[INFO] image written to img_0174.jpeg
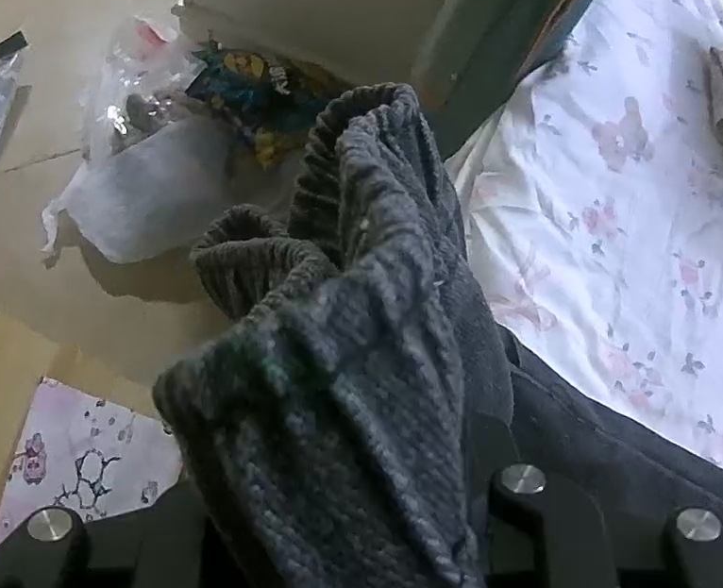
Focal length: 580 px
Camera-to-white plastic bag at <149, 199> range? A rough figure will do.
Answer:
678 mm
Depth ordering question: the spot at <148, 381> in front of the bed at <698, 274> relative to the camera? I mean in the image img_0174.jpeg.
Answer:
no
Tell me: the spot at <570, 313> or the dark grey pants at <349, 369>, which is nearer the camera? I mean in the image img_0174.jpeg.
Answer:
the dark grey pants at <349, 369>
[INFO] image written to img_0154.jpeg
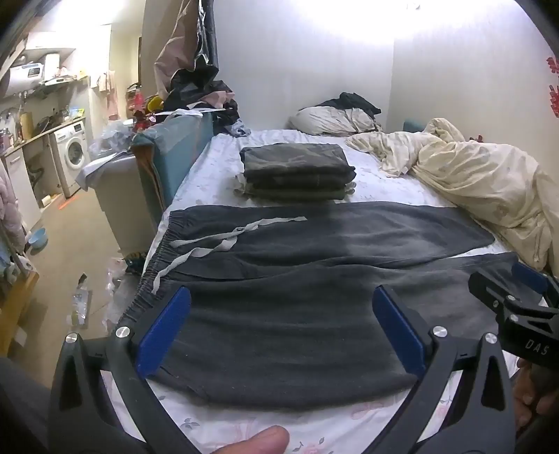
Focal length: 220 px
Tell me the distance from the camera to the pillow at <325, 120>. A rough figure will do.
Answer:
1343 mm
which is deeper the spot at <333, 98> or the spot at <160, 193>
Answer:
the spot at <333, 98>
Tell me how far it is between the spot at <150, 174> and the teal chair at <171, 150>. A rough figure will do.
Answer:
97 mm
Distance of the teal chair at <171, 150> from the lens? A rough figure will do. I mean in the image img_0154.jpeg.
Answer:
485 mm
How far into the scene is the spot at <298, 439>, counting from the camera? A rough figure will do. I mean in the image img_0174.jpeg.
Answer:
73 mm
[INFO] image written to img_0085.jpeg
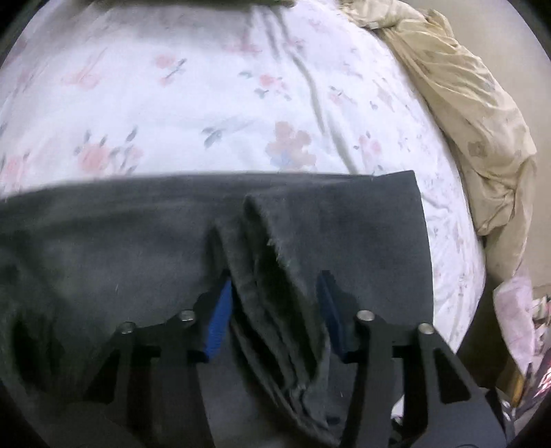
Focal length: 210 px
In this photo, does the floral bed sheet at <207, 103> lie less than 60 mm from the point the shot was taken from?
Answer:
no
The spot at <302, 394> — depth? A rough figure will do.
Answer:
112 mm
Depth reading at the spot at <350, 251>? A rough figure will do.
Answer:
156 mm
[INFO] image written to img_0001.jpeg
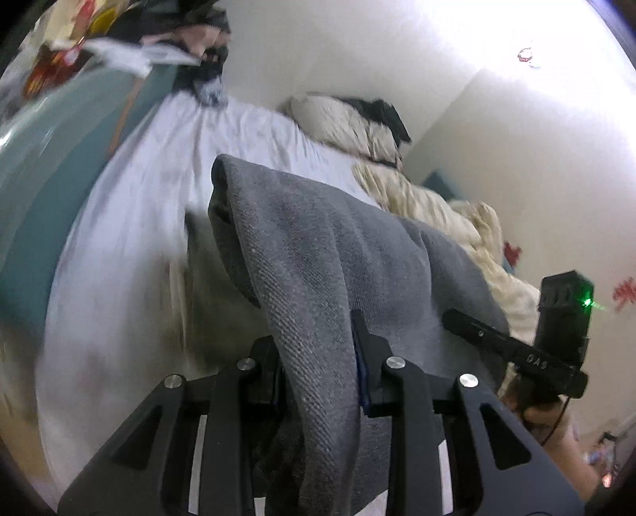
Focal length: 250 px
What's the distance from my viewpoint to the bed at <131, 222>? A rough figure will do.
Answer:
304 mm
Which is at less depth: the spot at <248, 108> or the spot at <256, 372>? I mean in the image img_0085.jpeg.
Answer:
the spot at <256, 372>
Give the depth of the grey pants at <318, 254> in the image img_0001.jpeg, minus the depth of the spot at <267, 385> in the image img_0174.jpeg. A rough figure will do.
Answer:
46 mm
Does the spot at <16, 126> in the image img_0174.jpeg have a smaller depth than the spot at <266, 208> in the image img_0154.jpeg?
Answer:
no
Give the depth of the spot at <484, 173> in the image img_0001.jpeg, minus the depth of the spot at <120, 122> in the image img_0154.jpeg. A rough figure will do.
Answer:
380 mm
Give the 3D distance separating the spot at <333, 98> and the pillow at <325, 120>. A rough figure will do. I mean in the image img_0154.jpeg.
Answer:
319 mm
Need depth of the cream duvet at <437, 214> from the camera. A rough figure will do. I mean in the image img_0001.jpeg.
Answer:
825 mm
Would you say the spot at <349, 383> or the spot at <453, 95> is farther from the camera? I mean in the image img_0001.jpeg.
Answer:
the spot at <453, 95>
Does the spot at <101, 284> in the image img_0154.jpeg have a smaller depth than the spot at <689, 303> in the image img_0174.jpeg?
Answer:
no
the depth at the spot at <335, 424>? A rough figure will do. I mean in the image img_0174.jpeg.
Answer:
74 mm
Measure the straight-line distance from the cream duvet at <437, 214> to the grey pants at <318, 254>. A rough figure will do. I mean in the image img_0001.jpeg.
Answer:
846 mm
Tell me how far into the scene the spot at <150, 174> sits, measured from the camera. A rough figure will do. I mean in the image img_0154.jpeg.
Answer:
425 mm
